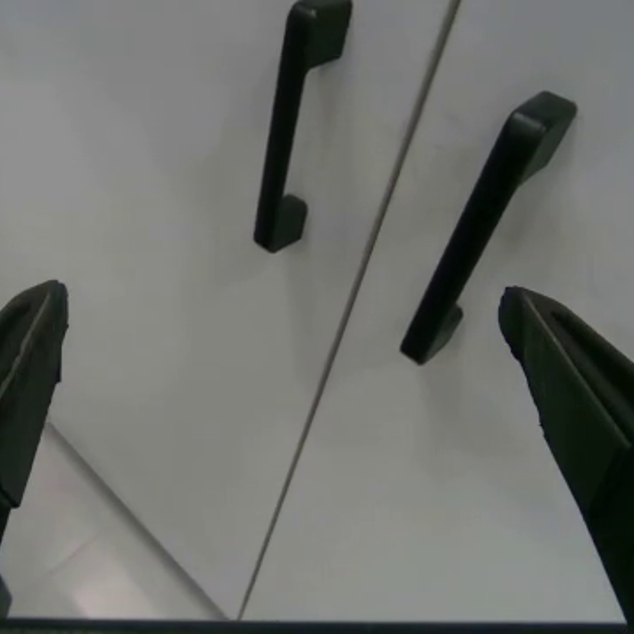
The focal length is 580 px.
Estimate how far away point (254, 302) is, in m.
0.317
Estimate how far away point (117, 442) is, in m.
0.582
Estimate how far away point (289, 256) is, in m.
0.282
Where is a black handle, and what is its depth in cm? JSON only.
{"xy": [536, 125], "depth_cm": 15.8}
